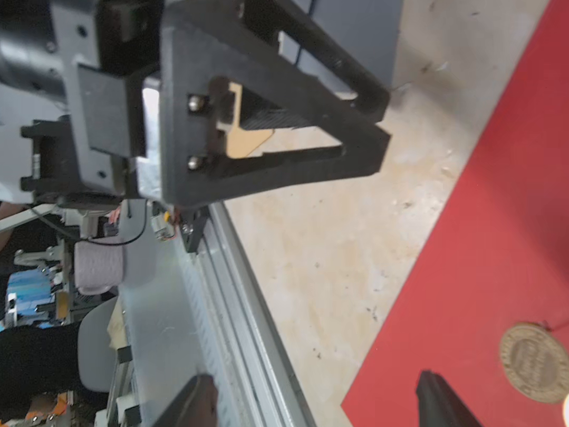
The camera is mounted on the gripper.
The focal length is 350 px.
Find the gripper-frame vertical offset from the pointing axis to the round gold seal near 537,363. down: 2.2 centimetres
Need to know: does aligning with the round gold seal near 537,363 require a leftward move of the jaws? no
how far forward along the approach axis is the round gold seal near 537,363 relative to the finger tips 2.3 centimetres
